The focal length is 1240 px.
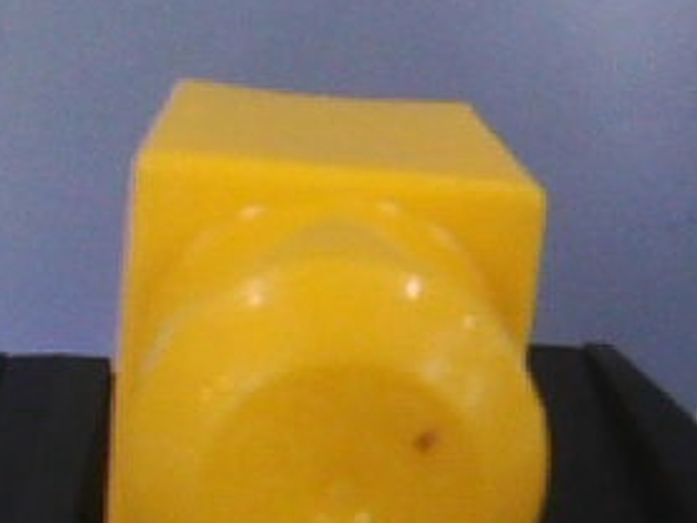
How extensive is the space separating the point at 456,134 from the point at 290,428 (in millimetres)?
46

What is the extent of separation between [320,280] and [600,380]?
3.7 cm

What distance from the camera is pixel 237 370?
0.09 metres

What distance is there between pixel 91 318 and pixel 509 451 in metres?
1.06

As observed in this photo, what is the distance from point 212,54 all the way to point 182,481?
3.756ft

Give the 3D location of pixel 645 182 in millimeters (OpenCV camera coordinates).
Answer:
(286, -78, 1222)

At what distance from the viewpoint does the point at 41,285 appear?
112.8cm

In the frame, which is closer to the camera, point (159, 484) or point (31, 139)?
point (159, 484)

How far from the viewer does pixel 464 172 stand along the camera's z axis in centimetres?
10.8

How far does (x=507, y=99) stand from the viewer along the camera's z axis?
1.23 metres

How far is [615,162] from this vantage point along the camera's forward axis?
48.22 inches

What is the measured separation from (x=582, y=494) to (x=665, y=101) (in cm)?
119.8

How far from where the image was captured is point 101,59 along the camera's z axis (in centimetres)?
119.1

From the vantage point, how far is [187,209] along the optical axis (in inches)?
4.16

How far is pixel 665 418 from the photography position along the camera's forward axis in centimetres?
10.9

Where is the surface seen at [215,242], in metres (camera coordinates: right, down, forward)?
(-0.011, -0.002, 0.104)

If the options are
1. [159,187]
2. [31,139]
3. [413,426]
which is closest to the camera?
[413,426]

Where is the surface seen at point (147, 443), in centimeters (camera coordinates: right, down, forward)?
(-1.4, 1.3, 8.9)

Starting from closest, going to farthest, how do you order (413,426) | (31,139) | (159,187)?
(413,426) → (159,187) → (31,139)

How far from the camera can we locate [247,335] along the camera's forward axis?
86 mm
